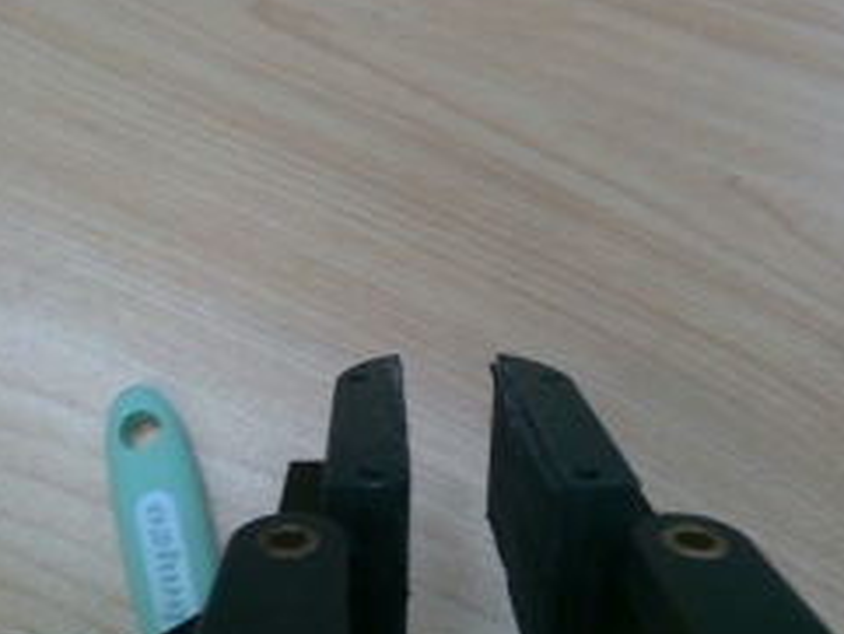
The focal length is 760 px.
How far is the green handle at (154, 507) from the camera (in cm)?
13.4
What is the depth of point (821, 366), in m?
0.155
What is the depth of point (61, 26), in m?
0.179
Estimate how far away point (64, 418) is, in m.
0.144
